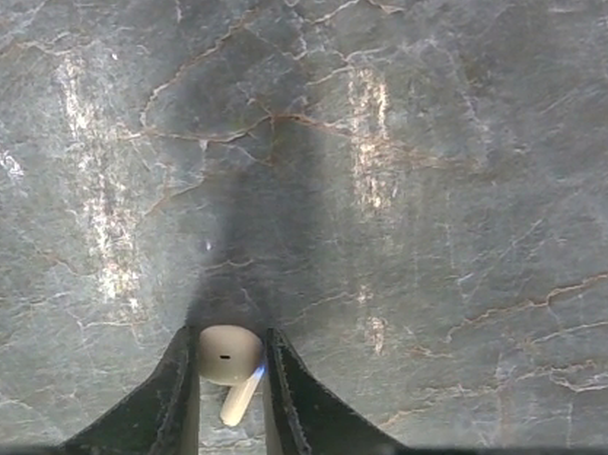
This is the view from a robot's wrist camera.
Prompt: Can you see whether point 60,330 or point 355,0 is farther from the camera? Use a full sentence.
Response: Of point 60,330 and point 355,0, the one farther from the camera is point 60,330.

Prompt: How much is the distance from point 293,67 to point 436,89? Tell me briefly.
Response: The distance separating point 293,67 and point 436,89 is roughly 32 mm.

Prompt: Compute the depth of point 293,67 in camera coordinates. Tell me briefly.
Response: Along the camera's viewing axis, point 293,67 is 128 mm out.

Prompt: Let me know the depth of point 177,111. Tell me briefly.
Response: Measured from the camera, point 177,111 is 129 mm away.

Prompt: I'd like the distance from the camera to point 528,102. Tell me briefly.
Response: In camera coordinates, point 528,102 has a depth of 134 mm.

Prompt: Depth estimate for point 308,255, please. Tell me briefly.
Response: The photo places point 308,255 at a depth of 143 mm.

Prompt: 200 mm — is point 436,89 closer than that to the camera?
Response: Yep

